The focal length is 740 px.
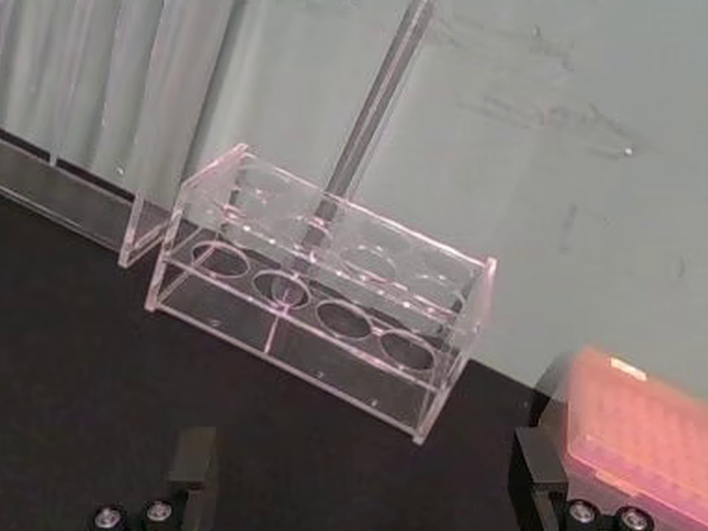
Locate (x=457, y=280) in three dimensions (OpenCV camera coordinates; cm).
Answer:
(5.9, 0.8, 42.1)

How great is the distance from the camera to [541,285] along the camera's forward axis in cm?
41.5

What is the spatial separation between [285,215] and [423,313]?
0.099m

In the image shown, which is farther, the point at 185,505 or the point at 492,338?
the point at 492,338

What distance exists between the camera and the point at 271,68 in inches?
15.90

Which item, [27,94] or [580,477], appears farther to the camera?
[27,94]

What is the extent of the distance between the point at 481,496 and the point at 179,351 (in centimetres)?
15.8

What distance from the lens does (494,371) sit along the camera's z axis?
0.441m

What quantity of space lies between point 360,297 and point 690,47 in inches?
8.49

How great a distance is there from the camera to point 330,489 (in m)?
0.321

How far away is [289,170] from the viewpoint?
426 mm

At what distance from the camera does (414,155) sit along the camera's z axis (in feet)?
1.322

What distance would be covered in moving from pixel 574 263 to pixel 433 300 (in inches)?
3.21

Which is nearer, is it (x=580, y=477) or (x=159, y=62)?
(x=580, y=477)

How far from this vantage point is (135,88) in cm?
43.0

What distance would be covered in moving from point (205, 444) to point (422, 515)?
197 millimetres

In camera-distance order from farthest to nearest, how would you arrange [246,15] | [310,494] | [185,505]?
1. [246,15]
2. [310,494]
3. [185,505]

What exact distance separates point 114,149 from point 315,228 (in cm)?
13.9

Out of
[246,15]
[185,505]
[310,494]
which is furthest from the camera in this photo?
[246,15]

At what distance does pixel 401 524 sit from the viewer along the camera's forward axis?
0.320m

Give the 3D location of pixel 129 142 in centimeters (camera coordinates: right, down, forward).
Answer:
(-13.9, -7.6, 44.6)

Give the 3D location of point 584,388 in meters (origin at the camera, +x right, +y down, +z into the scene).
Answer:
(0.112, 0.060, 0.366)

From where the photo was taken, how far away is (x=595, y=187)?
1.260 ft
